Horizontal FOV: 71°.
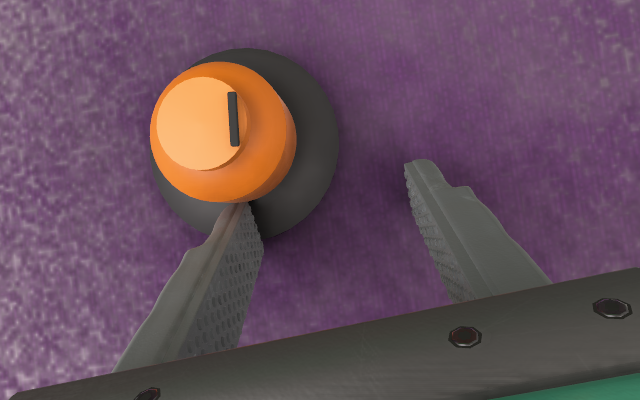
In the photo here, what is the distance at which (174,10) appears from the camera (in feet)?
0.672

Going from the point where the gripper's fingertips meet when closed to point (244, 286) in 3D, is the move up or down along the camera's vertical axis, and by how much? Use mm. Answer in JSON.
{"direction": "down", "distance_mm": 26}

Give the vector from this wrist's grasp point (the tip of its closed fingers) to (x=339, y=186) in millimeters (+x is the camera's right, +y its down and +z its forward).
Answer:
(4, -9, 10)

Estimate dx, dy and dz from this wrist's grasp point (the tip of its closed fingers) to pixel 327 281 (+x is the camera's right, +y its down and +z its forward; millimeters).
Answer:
(-1, 32, 9)

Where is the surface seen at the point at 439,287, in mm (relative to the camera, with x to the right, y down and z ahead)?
(51, 37, 190)

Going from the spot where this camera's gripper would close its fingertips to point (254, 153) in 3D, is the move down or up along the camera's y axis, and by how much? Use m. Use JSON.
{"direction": "up", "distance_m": 0.020}

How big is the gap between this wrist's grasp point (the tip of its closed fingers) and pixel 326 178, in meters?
0.014

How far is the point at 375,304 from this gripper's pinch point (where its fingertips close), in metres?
0.046

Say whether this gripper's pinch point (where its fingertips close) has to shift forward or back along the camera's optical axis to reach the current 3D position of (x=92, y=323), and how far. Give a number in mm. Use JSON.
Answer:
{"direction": "forward", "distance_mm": 20}

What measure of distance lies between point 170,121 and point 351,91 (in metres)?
0.081

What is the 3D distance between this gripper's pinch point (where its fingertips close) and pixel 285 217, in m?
0.021

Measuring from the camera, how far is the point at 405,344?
2.65 inches

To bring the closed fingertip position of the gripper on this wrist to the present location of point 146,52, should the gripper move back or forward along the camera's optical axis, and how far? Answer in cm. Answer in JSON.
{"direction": "forward", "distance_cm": 2.0}

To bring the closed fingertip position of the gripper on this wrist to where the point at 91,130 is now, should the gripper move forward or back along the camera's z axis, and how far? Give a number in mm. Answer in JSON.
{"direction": "forward", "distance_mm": 22}

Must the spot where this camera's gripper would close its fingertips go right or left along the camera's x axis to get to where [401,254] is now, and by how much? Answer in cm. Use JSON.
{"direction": "right", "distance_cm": 3.0}

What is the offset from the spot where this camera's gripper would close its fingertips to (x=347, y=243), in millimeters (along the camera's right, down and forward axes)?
(7, 15, 9)

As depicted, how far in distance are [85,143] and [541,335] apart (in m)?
0.207

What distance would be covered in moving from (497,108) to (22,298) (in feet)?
0.759

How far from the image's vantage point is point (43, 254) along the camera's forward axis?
20.9cm

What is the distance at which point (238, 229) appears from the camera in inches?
6.44
